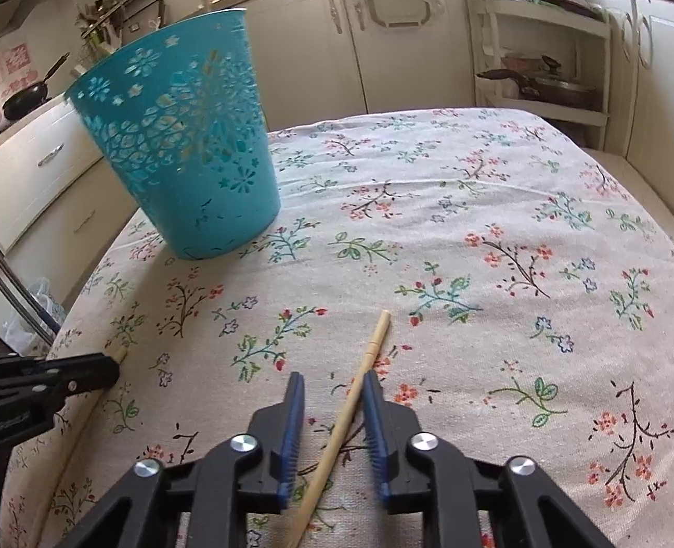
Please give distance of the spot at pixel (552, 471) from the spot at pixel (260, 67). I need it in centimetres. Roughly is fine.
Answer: 121 cm
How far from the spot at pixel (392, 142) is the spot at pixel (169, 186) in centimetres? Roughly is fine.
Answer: 22 cm
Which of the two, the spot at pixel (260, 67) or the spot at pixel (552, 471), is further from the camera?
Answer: The spot at pixel (260, 67)
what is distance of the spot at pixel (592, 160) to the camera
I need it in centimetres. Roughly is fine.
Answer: 22 cm
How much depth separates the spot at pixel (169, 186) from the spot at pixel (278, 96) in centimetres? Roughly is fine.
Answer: 83 cm
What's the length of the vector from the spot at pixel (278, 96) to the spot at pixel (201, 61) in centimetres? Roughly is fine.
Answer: 102 cm
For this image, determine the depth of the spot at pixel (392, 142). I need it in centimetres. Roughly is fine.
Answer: 30 cm
